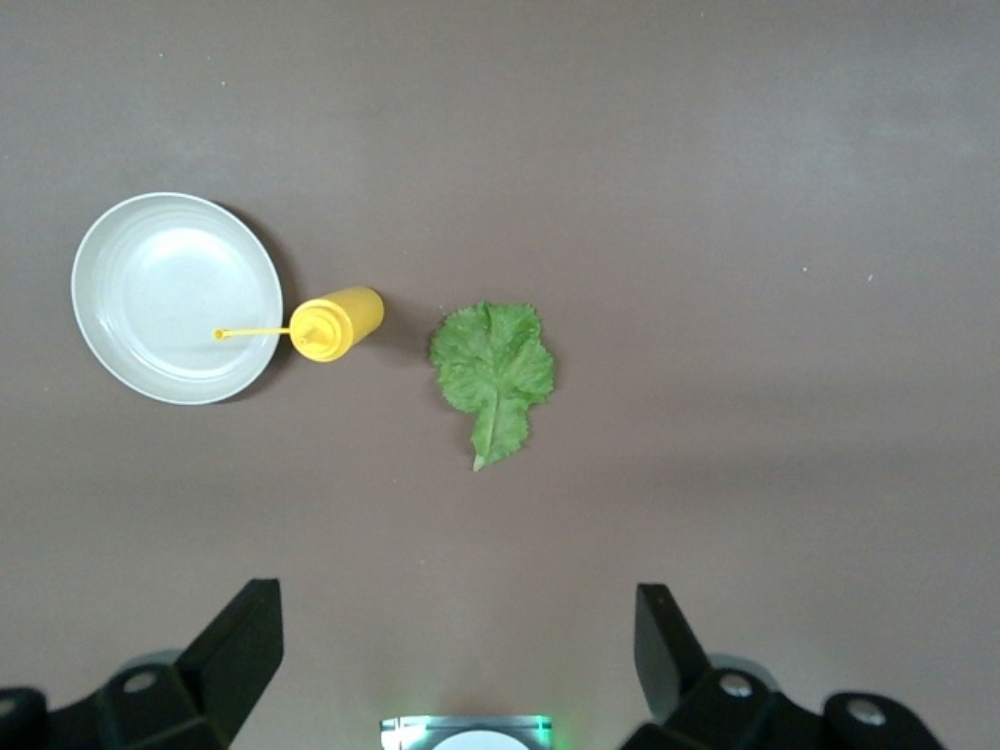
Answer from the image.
Question: Tell me the width of the cream-white plate @ 172,269 in the real world.
Answer: 19.9 cm

Question: For my lab report, what is the width of the leaf?
Answer: 11.0 cm

Question: Please report the distance between the lens and the leaf.
Answer: 58.3 cm

